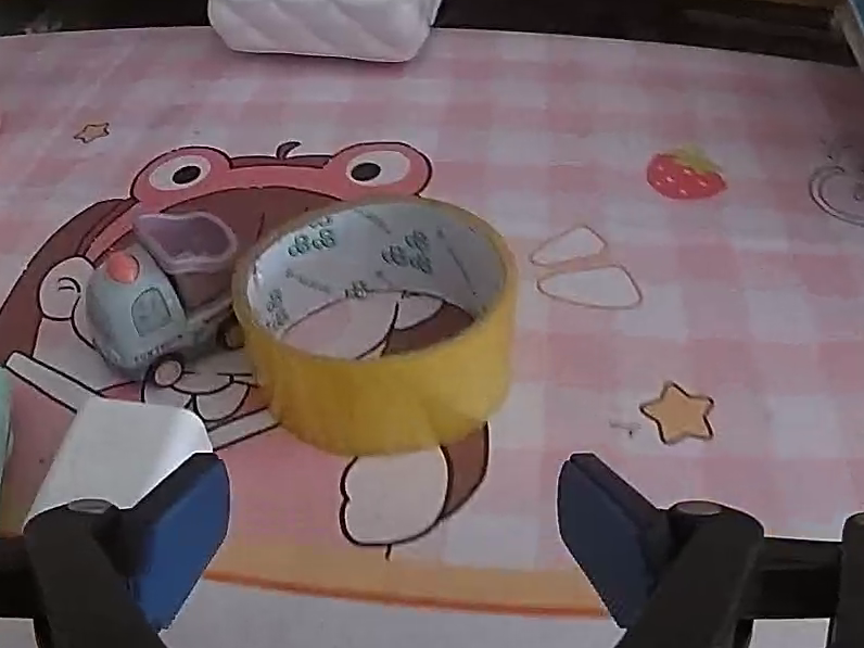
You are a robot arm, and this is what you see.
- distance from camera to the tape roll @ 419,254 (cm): 29
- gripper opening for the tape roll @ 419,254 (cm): 8
